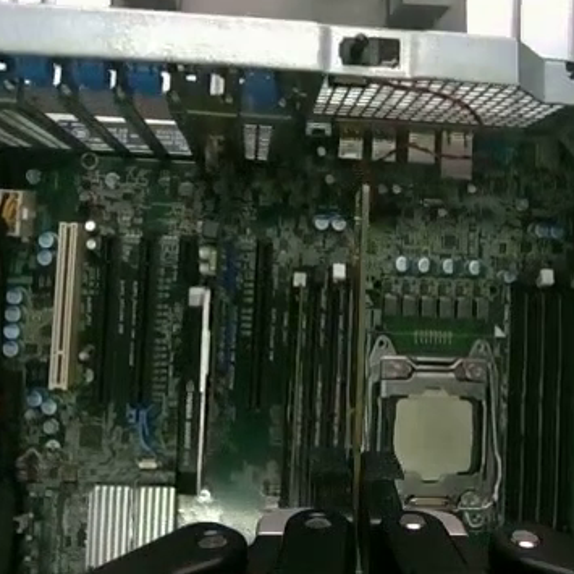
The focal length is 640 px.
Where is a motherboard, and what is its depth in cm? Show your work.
Position in the image: (311, 362)
Endpoints: (8, 378), (506, 344)
Size in the image = sqrt((506 - 8)**2 + (378 - 344)**2) = 499 px
Real size ~ 26.9 cm
Distance from the camera = focal length * real size / size in the image = 640 * 26.9 / 499 = 34.5 cm
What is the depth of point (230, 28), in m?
0.204
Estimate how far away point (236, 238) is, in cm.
35.1
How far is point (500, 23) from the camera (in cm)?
39.0
